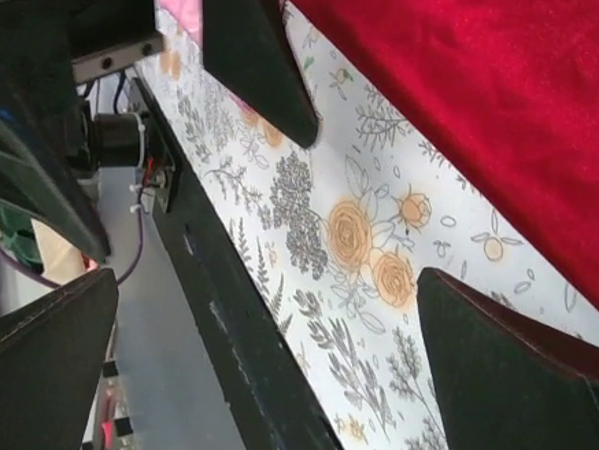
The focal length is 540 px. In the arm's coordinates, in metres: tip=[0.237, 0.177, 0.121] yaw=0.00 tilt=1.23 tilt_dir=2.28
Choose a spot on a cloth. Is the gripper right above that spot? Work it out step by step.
Cloth: at (524, 11)
Spot straight below the gripper: (528, 251)
Error right in the picture ≈ -0.003 m
Error up in the picture ≈ 0.089 m
Picture right, in the arm's axes = (cos(yaw), sin(yaw)) = (cos(0.00), sin(0.00)) = (1.000, 0.000)
Picture up, in the arm's axes = (-sin(yaw), cos(yaw)) = (0.000, 1.000)
Move = error right × picture right + error up × picture up = -0.003 × (1.000, 0.000) + 0.089 × (0.000, 1.000) = (-0.003, 0.089) m
New position = tip + move = (0.237, 0.177) + (-0.003, 0.089) = (0.234, 0.266) m
Length of the move = √((-0.003)² + 0.089²) = 0.089 m
Lined up (within 0.02 m)? 0.089 ≥ 0.02, so no
